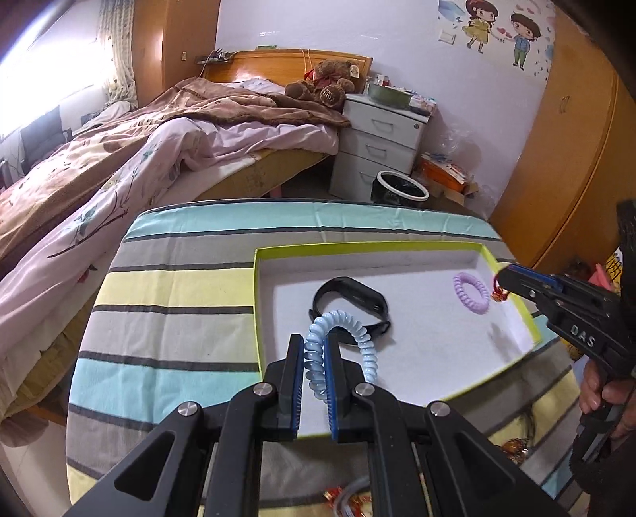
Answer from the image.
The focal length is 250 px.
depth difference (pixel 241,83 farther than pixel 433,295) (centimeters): 100
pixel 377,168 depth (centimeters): 109
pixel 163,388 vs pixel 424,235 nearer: pixel 163,388
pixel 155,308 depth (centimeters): 18
